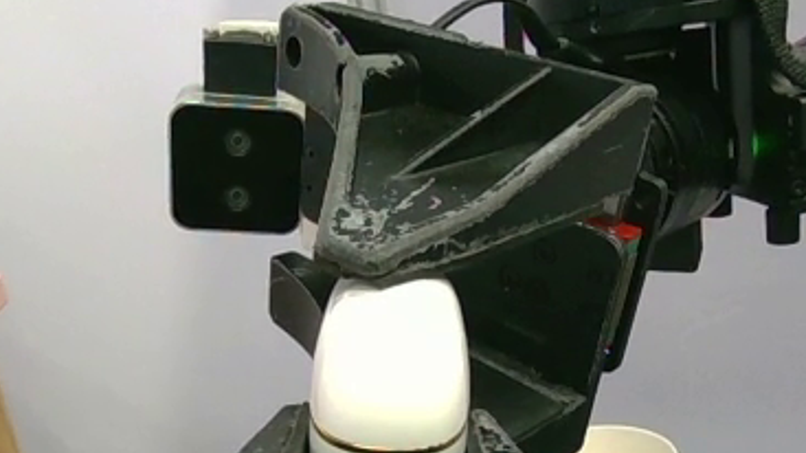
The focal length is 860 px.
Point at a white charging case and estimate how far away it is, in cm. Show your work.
Pixel: (387, 392)
Endpoints: (310, 433), (466, 433)
Span in pixels = 466 - 310 = 156 px
True span ≈ 2.1 cm
Depth = focal length * true span / span in pixels = 860 * 2.1 / 156 = 11.6 cm
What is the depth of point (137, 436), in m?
0.749
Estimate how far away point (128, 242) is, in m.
0.731
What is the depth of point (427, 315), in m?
0.124
